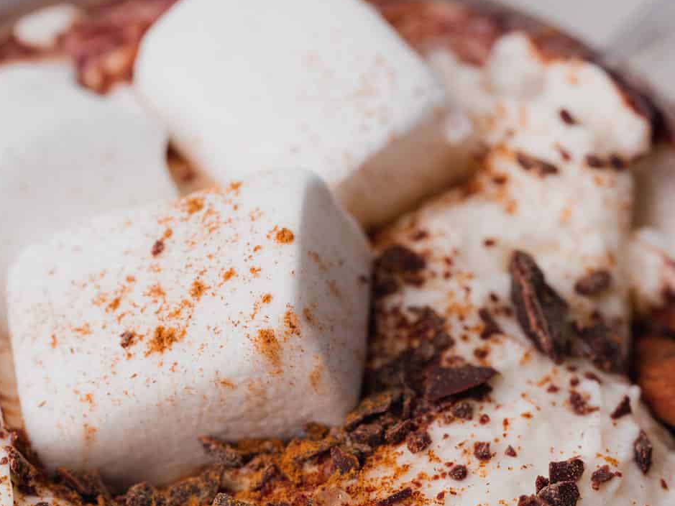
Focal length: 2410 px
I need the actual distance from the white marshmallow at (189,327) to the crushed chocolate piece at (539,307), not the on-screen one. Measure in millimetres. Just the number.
30
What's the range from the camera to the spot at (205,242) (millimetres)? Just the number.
197
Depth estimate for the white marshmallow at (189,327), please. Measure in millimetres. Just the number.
193
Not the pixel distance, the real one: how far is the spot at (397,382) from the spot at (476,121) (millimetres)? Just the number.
34
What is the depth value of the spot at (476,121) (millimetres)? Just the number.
221
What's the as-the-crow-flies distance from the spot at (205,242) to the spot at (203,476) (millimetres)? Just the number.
19
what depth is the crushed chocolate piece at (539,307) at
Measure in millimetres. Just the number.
200
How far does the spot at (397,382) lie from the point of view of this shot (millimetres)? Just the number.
199
